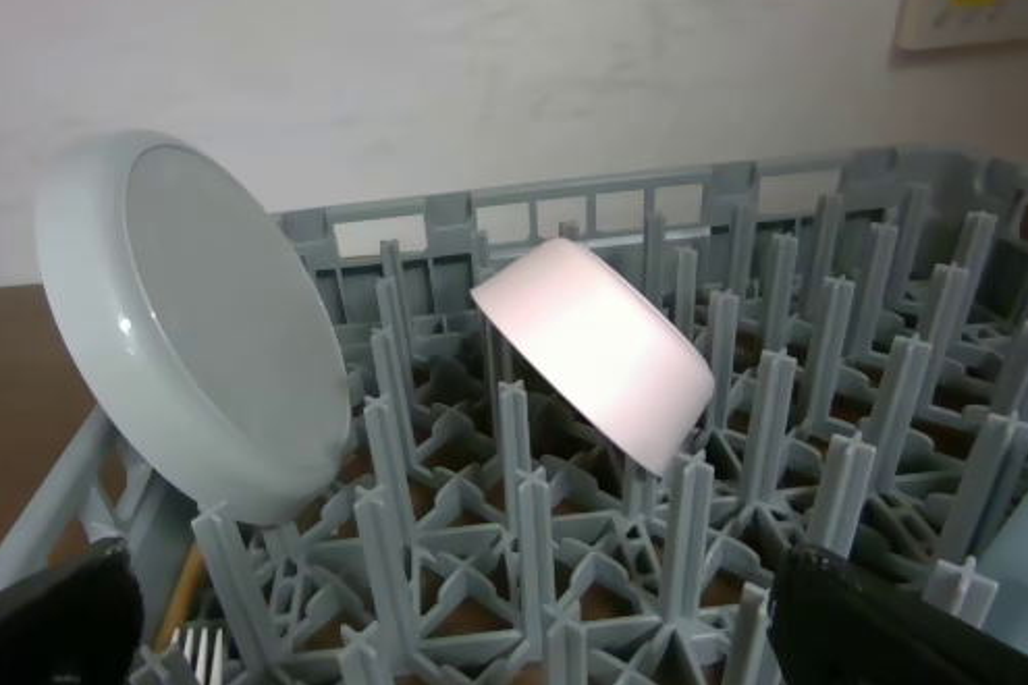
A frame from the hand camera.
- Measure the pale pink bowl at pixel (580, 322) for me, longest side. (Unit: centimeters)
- 10.1 cm.
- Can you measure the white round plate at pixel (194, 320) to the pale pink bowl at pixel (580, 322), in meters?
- 0.146 m.
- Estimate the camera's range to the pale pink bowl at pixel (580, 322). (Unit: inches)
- 10.4 in.
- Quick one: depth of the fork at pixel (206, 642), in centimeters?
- 24.5 cm.
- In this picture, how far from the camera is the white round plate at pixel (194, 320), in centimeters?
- 24.7 cm.
